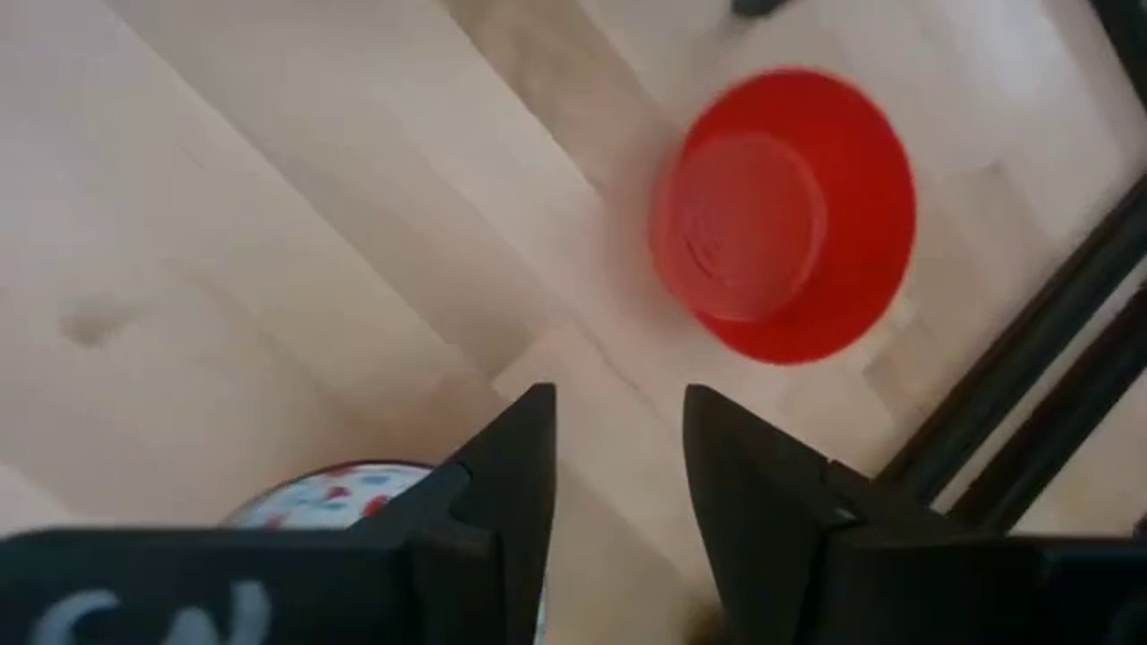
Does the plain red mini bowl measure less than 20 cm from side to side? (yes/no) Yes.
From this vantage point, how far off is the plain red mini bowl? 27.7 cm.
